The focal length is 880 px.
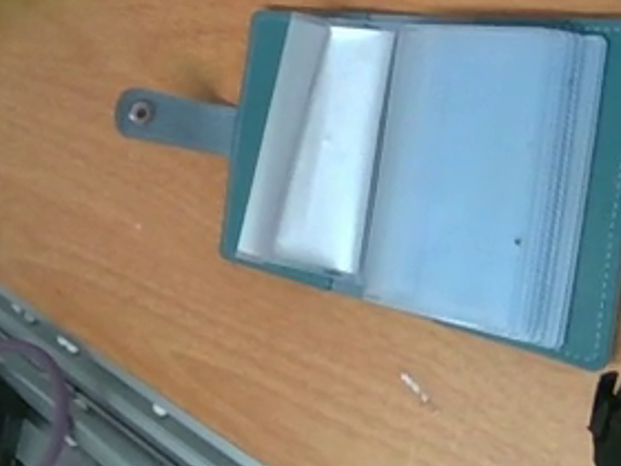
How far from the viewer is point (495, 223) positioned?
0.936 ft

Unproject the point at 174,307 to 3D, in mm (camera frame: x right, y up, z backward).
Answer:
(-61, -32, -389)

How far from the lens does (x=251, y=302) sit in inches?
14.26

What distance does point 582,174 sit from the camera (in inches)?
10.71

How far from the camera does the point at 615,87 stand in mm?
268

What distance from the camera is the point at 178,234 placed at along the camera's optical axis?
38.9 centimetres

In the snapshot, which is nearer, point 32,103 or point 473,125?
point 473,125

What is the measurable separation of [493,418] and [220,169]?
147mm

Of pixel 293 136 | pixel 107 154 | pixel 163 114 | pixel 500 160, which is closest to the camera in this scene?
pixel 500 160

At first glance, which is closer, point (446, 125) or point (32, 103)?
point (446, 125)

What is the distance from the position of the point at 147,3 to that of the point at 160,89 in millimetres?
44

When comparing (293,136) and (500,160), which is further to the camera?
(293,136)

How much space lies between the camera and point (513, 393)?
0.297 meters

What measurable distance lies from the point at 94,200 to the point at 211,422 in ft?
0.404

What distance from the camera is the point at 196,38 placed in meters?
0.382

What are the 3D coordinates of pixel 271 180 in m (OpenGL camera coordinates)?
(-0.015, 0.020, -0.332)

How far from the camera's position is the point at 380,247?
0.310 m

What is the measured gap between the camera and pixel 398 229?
30.6cm

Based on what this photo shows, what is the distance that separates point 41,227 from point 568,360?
280mm

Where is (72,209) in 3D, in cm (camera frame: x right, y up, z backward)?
(-12.1, 1.1, -43.5)

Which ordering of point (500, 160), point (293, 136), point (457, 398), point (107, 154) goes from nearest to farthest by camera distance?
point (500, 160) → point (457, 398) → point (293, 136) → point (107, 154)

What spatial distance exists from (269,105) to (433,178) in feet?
0.253

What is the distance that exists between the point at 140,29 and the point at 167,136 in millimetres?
74
